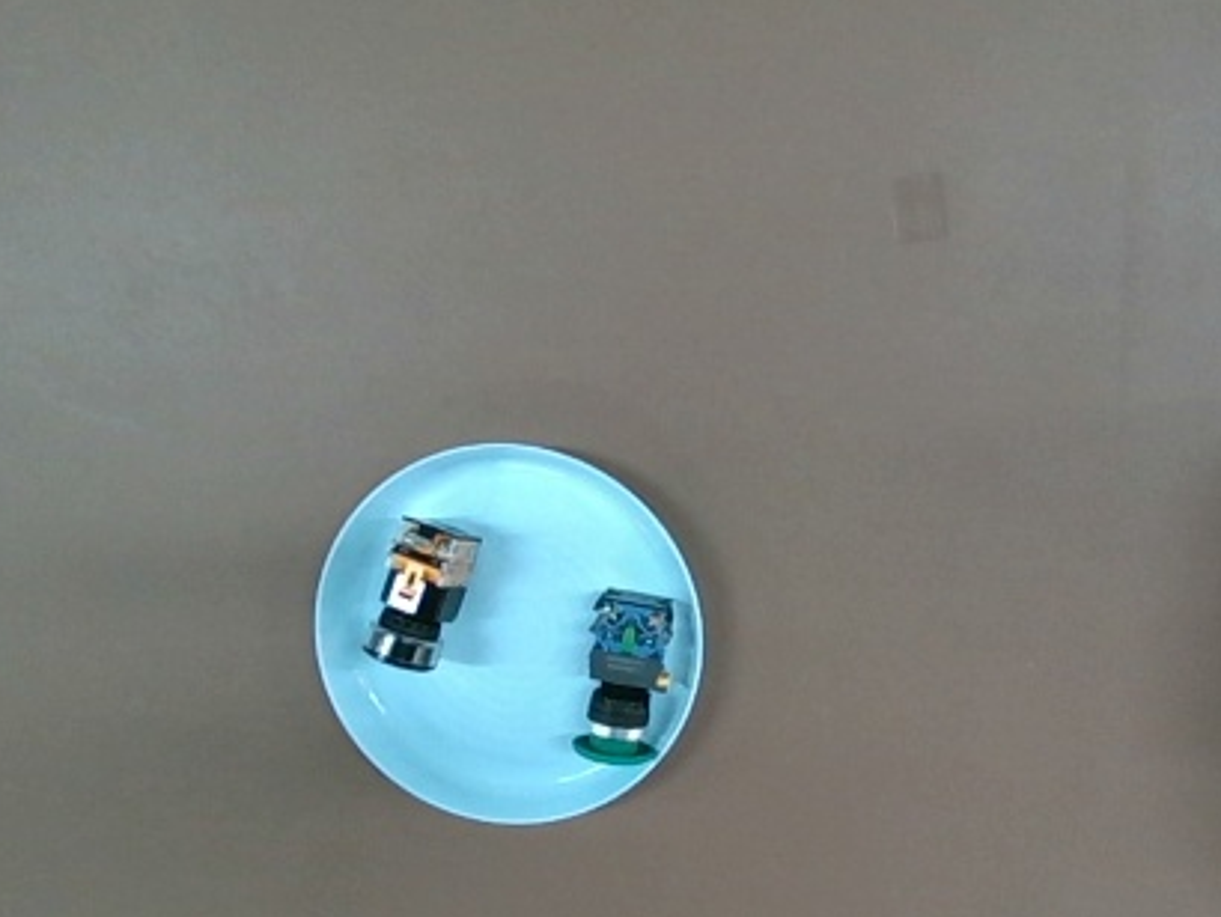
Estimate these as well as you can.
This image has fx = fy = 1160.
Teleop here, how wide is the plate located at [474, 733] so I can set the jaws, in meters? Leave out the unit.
0.181
